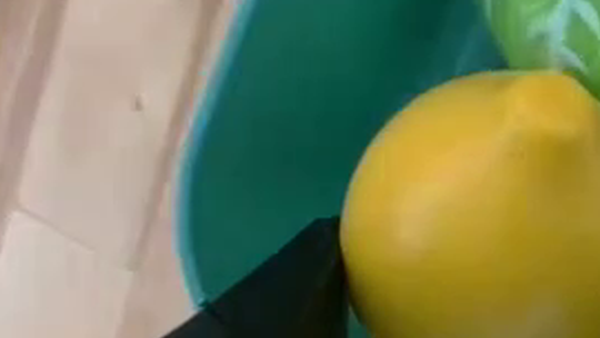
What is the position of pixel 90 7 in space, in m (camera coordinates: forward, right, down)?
(0.201, -0.055, -0.043)

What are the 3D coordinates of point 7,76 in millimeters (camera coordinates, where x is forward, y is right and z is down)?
(216, -80, -26)

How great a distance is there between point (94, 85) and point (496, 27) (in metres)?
0.121

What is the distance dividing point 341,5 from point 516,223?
0.057 m

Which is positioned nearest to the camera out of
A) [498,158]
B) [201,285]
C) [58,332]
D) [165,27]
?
[498,158]

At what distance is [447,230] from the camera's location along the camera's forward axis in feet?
0.267

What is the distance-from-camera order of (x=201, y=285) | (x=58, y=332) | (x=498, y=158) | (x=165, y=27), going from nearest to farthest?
(x=498, y=158) → (x=201, y=285) → (x=165, y=27) → (x=58, y=332)

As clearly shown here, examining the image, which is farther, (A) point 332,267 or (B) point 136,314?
(B) point 136,314

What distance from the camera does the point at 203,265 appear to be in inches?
4.62

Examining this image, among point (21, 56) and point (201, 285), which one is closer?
point (201, 285)

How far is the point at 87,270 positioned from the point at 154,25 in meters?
0.068

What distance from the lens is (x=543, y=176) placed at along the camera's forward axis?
77mm

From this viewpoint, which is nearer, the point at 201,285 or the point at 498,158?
the point at 498,158

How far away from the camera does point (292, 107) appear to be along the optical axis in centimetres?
12.3

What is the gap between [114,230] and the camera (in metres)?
0.201

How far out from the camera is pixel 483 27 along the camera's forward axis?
0.147 metres

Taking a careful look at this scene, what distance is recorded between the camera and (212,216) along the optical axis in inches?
4.63

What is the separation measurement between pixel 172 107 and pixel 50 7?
0.049 meters

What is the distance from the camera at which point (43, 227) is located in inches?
8.40

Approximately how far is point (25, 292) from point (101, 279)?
0.089ft

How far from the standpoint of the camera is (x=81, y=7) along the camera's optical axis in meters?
0.202

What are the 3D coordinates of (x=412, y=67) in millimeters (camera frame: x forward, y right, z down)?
(146, 23, -21)

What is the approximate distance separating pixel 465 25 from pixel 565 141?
7.8 cm
